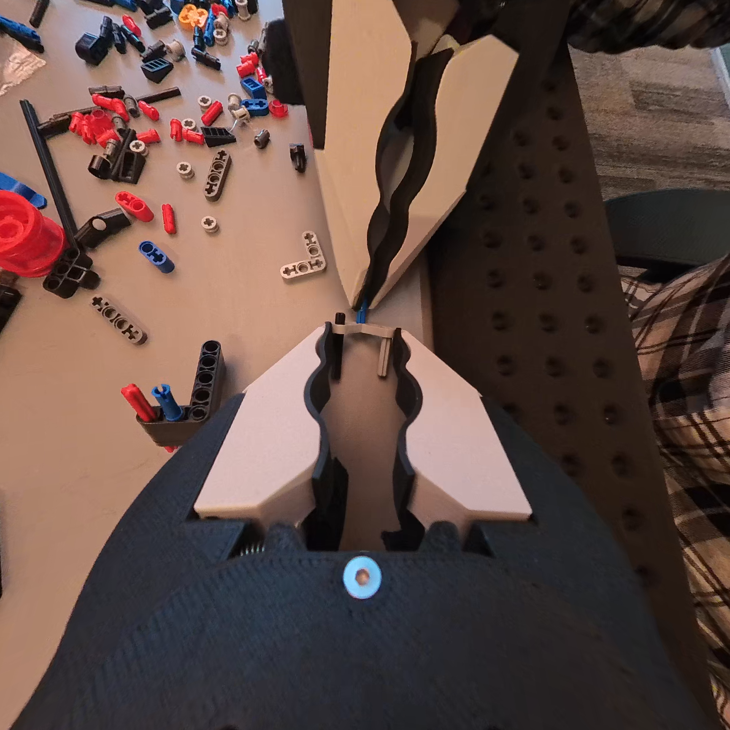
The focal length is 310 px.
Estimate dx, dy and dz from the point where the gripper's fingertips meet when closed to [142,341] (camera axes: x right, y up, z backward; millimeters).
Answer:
(-104, -5, 9)

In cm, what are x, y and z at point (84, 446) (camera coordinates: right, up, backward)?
(-12.0, -3.5, -13.2)

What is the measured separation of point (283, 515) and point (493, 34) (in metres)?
0.152

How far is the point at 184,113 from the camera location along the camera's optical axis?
17.5 centimetres

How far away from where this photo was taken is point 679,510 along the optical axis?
0.171 metres

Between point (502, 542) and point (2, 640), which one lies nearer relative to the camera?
point (502, 542)

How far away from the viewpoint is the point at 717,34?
7.92 inches

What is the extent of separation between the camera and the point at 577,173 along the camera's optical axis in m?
0.169

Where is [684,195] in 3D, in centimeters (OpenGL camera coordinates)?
(32.7, 17.4, -31.3)

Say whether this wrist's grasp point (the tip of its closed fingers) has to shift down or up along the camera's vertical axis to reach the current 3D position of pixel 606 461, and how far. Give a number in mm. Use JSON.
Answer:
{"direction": "down", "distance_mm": 57}

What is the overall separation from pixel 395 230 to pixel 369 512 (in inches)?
4.88

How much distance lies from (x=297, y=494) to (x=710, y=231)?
18.16 inches

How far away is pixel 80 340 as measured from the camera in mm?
141

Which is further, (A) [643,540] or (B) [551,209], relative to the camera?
(B) [551,209]

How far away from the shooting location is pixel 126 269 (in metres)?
0.151

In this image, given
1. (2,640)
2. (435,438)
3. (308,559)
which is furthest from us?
(2,640)

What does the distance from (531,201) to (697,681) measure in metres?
0.215

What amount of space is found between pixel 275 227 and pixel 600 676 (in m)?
0.187

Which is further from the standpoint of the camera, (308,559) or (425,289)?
(425,289)

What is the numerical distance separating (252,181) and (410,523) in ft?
0.637

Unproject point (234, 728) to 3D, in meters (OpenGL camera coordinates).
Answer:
(-0.015, -0.043, -0.036)

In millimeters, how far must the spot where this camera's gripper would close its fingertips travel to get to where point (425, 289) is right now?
44

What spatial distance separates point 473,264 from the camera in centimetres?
14.9

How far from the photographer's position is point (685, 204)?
31.0 cm

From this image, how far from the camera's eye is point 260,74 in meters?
0.181

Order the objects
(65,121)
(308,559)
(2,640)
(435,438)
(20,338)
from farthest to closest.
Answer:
(65,121), (20,338), (2,640), (435,438), (308,559)

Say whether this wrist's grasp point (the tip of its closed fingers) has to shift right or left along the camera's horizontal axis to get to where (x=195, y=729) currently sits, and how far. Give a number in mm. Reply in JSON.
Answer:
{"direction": "left", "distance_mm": 20}
